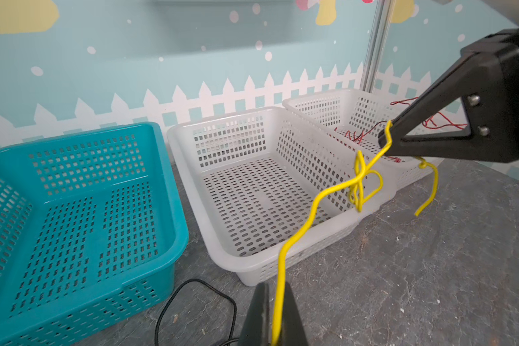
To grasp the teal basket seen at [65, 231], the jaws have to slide left.
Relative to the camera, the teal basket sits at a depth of 14.5in.
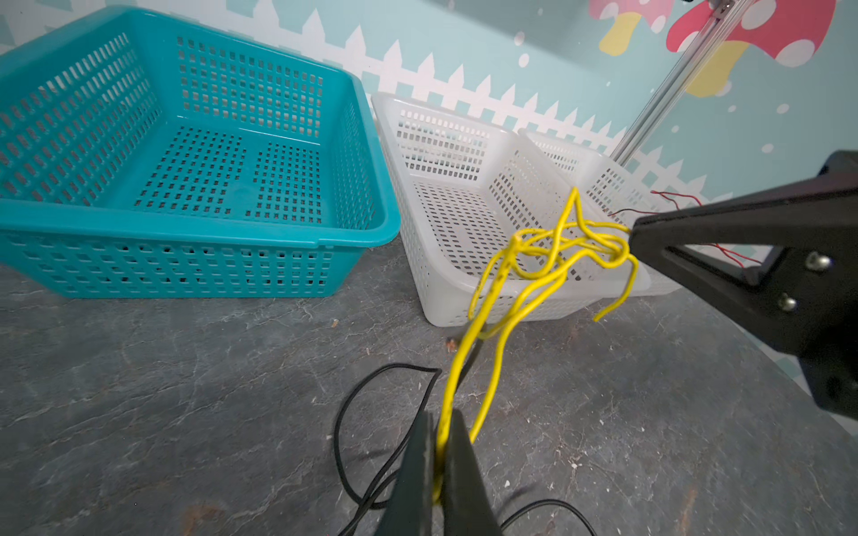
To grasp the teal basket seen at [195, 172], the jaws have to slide left.
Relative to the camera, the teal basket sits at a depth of 13.3in.
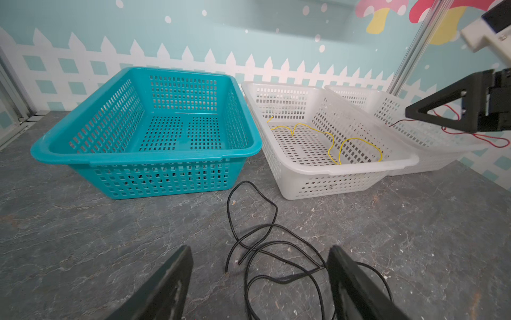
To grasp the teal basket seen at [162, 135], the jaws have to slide left.
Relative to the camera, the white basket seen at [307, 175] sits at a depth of 9.9in.
